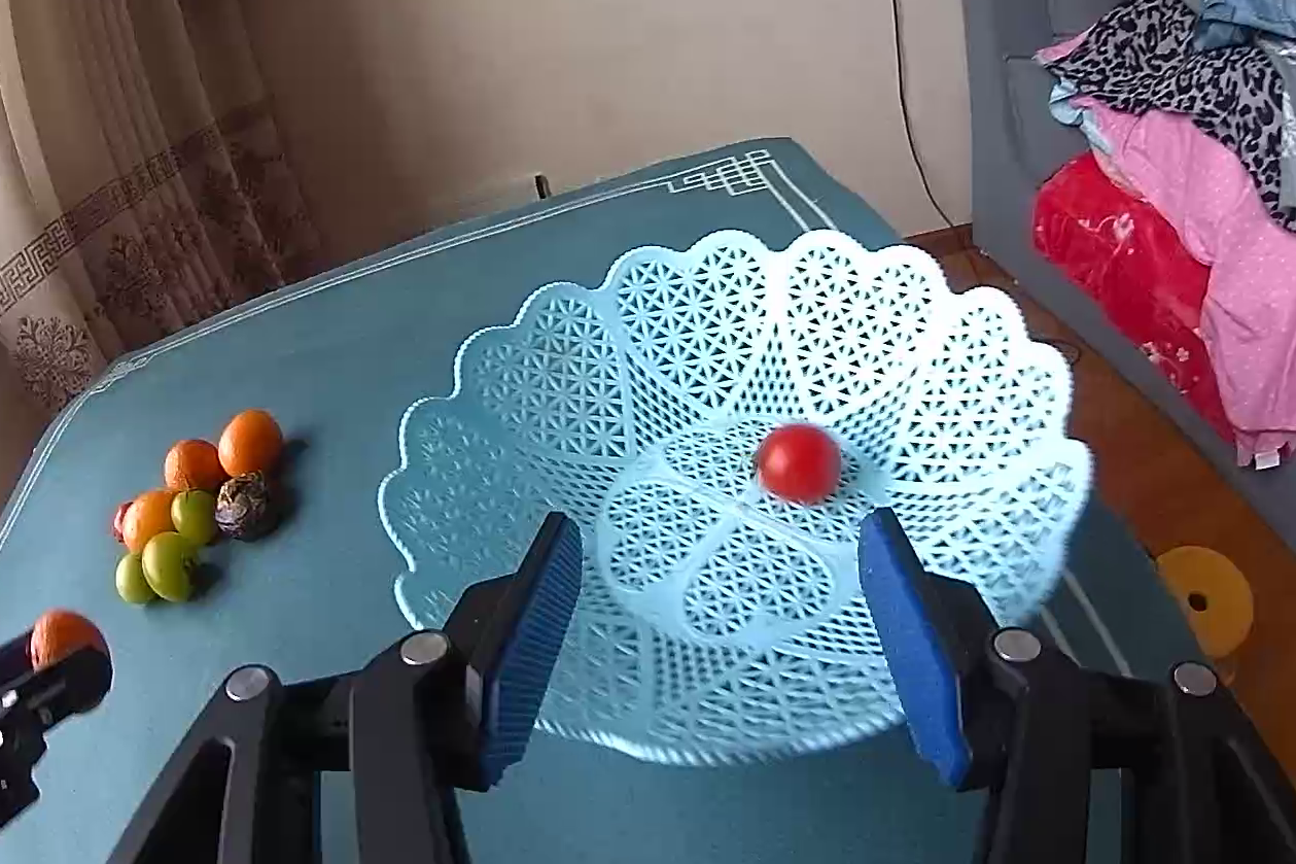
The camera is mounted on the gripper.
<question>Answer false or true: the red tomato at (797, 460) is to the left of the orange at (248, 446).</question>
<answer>false</answer>
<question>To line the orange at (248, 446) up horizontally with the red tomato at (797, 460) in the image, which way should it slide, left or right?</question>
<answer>right</answer>
